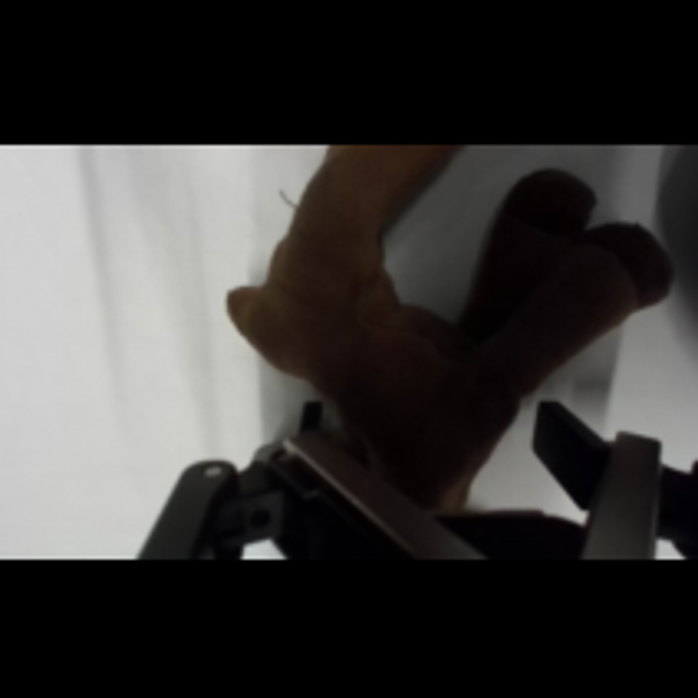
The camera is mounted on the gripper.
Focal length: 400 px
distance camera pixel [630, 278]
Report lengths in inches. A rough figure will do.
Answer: I'd estimate 5 inches.
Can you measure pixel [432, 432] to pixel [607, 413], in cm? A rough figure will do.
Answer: Around 9 centimetres, point to point.
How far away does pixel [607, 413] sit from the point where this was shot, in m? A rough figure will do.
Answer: Around 0.17 metres.
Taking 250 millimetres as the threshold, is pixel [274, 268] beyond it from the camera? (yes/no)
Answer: no
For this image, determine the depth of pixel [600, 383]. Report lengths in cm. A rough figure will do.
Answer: About 17 centimetres from the camera.
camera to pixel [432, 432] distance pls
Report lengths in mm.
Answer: Roughly 131 millimetres.
